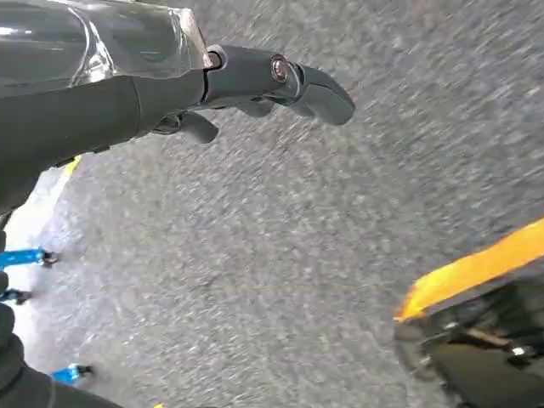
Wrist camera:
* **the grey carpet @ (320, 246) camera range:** 0.453 meters
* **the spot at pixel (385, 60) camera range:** 0.418 meters
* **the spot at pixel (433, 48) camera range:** 0.396 meters
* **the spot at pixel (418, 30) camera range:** 0.402 meters
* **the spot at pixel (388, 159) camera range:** 0.418 meters
